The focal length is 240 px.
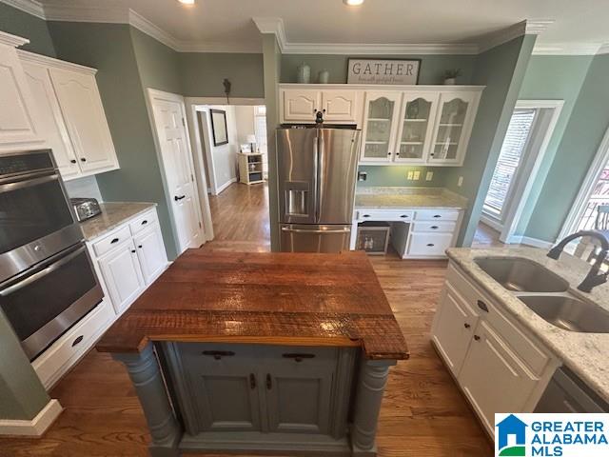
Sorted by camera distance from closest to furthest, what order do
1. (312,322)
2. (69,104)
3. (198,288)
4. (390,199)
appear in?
(312,322), (198,288), (69,104), (390,199)

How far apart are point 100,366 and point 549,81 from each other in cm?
566

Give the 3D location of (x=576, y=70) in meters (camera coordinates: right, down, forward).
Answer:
(3.38, -1.96, 3.01)

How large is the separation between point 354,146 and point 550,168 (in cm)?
311

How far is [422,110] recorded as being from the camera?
3.07 metres

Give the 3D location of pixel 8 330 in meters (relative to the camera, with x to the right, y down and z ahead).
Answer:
(-1.55, 0.54, 1.26)

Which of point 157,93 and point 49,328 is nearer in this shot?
point 49,328

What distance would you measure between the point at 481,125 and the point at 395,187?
47.8 inches

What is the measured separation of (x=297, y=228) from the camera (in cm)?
294

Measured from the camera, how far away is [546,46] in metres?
2.88

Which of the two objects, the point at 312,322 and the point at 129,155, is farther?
the point at 129,155

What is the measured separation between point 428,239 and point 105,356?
371cm

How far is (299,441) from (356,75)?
12.0 feet

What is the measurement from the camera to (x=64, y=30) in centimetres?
221

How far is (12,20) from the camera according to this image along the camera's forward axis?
1921 mm

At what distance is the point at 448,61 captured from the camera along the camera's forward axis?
120 inches

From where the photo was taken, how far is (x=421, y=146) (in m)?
3.21

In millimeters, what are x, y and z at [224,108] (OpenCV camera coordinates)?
(-2301, -3444, 6906)

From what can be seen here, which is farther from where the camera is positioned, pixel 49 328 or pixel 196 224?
pixel 196 224

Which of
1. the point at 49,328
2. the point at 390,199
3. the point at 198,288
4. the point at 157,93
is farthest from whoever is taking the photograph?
the point at 390,199

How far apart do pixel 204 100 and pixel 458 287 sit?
354 centimetres

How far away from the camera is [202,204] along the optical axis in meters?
3.76

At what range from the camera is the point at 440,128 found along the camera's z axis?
10.3 ft
